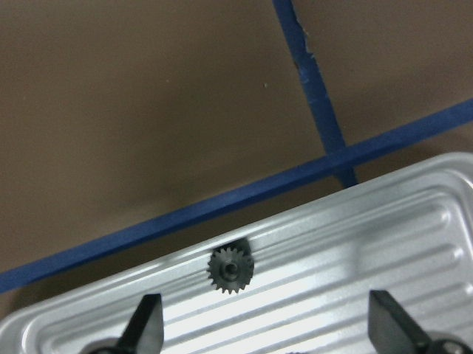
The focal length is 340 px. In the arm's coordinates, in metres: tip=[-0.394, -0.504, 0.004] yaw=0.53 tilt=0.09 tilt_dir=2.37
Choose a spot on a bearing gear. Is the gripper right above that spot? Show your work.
Bearing gear: pixel (229, 269)
Going straight down, the gripper lands at: (262, 292)
Offset right in the image ~ -0.016 m
Offset up in the image ~ 0.014 m
Image right, in the arm's axes = (cos(yaw), sin(yaw)) = (cos(0.53), sin(0.53)) = (0.863, 0.506)
Image up, in the arm's axes = (-sin(yaw), cos(yaw)) = (-0.506, 0.863)
Move = offset right * image right + offset up * image up = -0.016 * (0.863, 0.506) + 0.014 * (-0.506, 0.863) = (-0.021, 0.004) m
Goal = tip + move = (-0.394, -0.504) + (-0.021, 0.004) = (-0.415, -0.500) m
Distance to move = sqrt((-0.021)**2 + 0.004**2) = 0.021 m
Lined up (within 0.02 m)? 0.021 >= 0.02, so no
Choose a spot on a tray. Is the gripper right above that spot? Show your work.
Tray: pixel (414, 181)
Going straight down, the gripper lands at: (262, 292)
Offset right in the image ~ 0.071 m
Offset up in the image ~ 0.054 m
Image right, in the arm's axes = (cos(yaw), sin(yaw)) = (cos(0.53), sin(0.53)) = (0.863, 0.506)
Image up, in the arm's axes = (-sin(yaw), cos(yaw)) = (-0.506, 0.863)
Move = offset right * image right + offset up * image up = 0.071 * (0.863, 0.506) + 0.054 * (-0.506, 0.863) = (0.034, 0.083) m
Goal = tip + move = (-0.394, -0.504) + (0.034, 0.083) = (-0.360, -0.421) m
Distance to move = sqrt(0.034**2 + 0.083**2) = 0.090 m
Lined up (within 0.02 m)? 0.090 >= 0.02, so no
